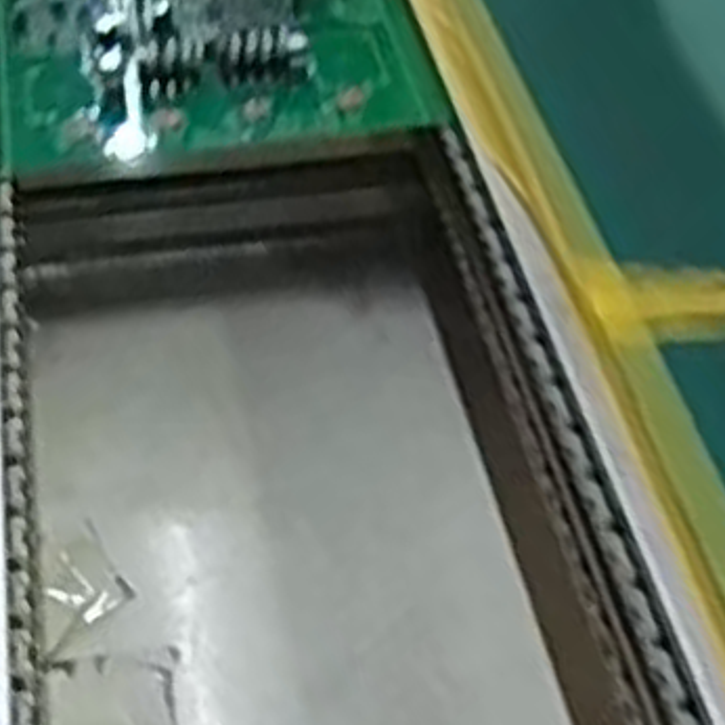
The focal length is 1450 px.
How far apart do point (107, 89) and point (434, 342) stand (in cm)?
17.2

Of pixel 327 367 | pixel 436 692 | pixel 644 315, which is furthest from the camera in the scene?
pixel 327 367

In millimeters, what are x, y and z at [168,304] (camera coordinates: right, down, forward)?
(-83, -25, 614)

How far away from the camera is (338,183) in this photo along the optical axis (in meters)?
0.64

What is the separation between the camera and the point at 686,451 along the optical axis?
0.40 m

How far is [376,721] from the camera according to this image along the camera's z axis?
18.81 inches

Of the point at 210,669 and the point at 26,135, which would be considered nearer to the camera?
the point at 210,669

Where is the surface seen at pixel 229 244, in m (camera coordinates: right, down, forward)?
(-0.056, -0.049, 0.602)

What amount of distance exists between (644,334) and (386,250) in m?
0.20

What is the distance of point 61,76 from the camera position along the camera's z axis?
0.56 metres

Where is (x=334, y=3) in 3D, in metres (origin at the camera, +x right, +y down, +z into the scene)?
(-0.012, -0.146, 0.594)

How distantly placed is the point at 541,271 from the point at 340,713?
15.9cm

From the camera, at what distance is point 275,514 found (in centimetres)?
54.6

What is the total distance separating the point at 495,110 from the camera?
0.53 m

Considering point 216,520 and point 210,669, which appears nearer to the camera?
point 210,669

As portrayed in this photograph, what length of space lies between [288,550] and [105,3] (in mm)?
231

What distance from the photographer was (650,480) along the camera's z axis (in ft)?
1.33

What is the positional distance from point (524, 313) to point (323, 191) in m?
0.19

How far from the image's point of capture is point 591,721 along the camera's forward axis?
48.3cm

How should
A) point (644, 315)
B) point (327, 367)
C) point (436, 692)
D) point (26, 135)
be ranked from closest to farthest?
point (644, 315) < point (436, 692) < point (26, 135) < point (327, 367)

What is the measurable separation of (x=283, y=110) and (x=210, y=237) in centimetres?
8.1

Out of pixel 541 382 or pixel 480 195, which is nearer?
pixel 541 382

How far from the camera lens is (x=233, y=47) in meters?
0.54
